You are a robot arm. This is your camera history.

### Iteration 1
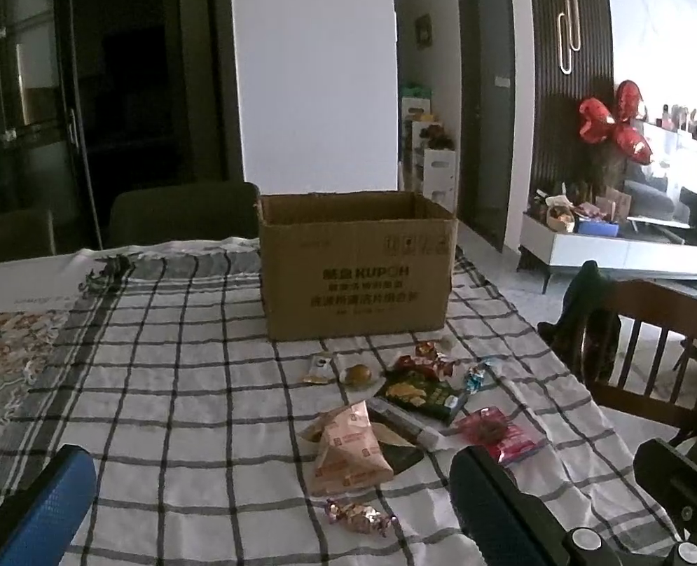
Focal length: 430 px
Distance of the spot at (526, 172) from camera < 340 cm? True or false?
True.

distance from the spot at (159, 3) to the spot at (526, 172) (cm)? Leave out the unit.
233.0

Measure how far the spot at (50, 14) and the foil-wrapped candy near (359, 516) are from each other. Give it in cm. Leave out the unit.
207.1


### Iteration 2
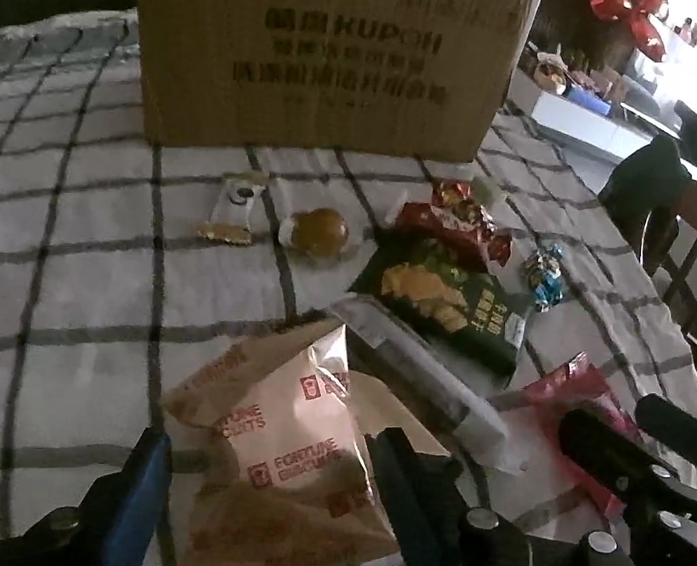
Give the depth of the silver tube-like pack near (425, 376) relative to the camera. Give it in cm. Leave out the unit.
16.4


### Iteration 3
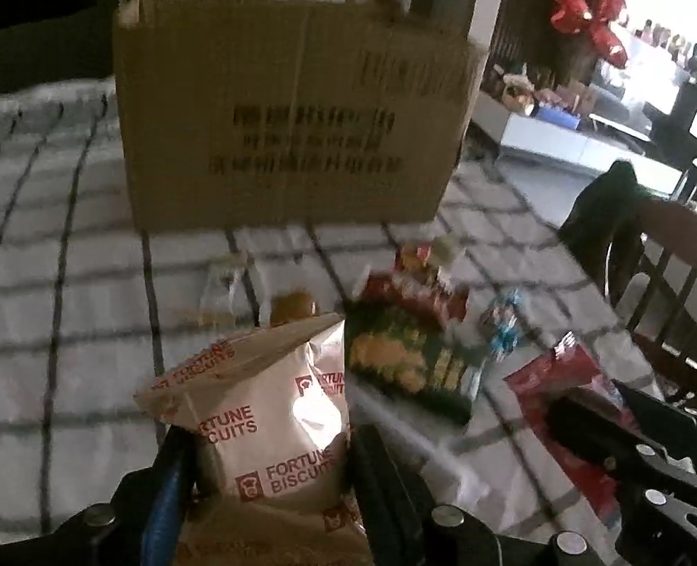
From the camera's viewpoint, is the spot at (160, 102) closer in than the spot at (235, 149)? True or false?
True.

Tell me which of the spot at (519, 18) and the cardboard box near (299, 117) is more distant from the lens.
spot at (519, 18)

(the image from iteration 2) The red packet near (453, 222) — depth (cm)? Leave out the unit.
23.0

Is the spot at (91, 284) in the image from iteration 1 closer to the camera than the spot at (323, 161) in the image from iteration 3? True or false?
False.


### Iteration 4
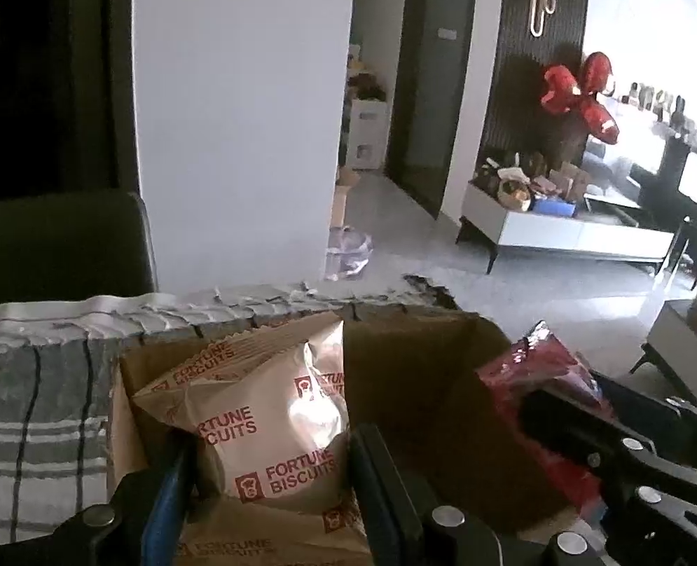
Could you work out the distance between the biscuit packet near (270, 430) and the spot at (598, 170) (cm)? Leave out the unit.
320.1

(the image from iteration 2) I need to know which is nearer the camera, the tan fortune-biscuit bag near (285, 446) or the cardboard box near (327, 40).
tan fortune-biscuit bag

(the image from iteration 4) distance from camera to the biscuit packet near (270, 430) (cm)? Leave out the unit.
10.3


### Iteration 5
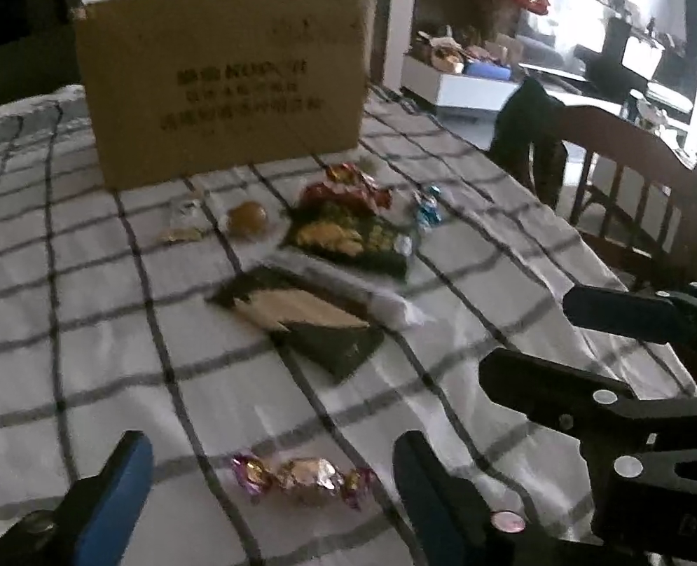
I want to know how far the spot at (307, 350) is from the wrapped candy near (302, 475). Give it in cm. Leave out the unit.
7.1

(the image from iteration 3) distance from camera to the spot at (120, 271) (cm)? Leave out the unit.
25.0

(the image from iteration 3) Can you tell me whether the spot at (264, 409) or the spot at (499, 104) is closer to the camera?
spot at (264, 409)

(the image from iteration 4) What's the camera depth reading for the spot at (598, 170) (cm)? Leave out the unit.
260.0

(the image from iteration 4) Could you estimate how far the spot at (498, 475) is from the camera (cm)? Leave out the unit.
25.7

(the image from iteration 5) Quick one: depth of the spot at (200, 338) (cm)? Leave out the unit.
21.9

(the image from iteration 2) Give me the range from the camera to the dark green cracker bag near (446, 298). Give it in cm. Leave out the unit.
19.9

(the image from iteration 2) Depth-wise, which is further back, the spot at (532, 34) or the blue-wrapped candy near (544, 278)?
spot at (532, 34)

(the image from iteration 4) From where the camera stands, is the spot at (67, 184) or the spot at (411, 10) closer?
spot at (67, 184)

